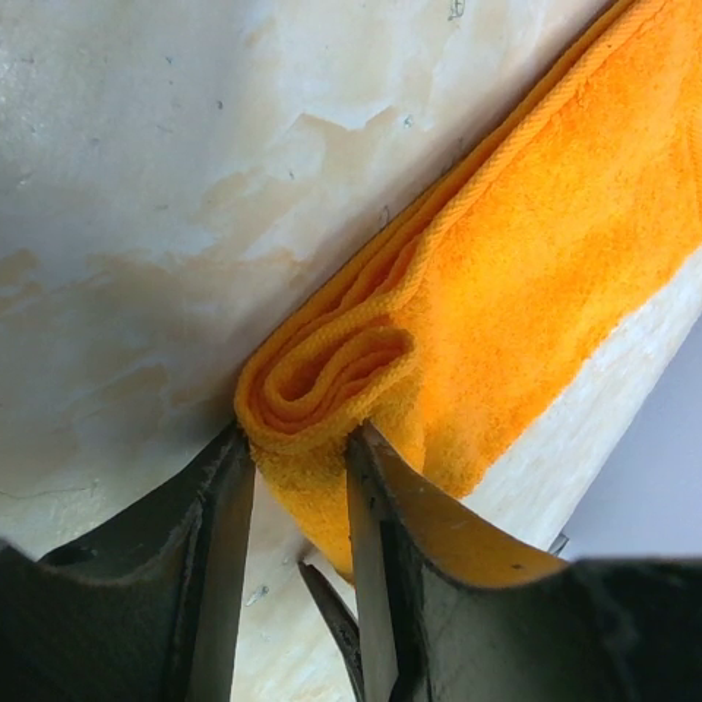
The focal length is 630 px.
forward reach from the jaw tips to the half-rolled orange terry towel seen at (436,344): 2.8 centimetres.
the half-rolled orange terry towel left or right of hand: Right.
